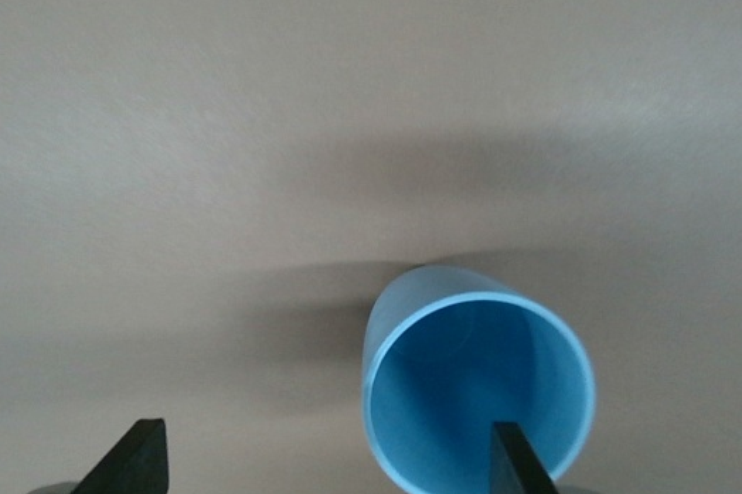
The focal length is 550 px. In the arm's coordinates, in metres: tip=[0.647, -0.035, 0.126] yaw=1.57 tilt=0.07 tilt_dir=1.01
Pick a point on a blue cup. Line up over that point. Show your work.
Blue cup: at (466, 354)
Going straight down, the gripper lands at: (329, 341)
Gap right in the image: about 0.068 m
Gap up in the image: about -0.006 m
Image right, in the arm's axes = (cos(yaw), sin(yaw)) = (cos(1.57), sin(1.57)) = (0.001, 1.000)
Image up, in the arm's axes = (-sin(yaw), cos(yaw)) = (-1.000, 0.001)
Move = gap right * image right + gap up * image up = 0.068 * (0.001, 1.000) + (-0.006) * (-1.000, 0.001) = (0.006, 0.068) m
New position = tip + move = (0.647, -0.035) + (0.006, 0.068) = (0.653, 0.033) m
Length of the move = sqrt(0.006^2 + 0.068^2) = 0.068 m
Lined up before moving (within 0.02 m)? 0.068 >= 0.02, so no
